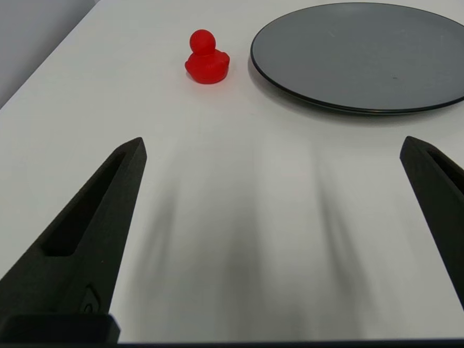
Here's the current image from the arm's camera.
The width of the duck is 0.039 m.
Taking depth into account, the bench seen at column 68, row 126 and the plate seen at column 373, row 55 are 0.305 m apart.
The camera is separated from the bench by 0.308 m.
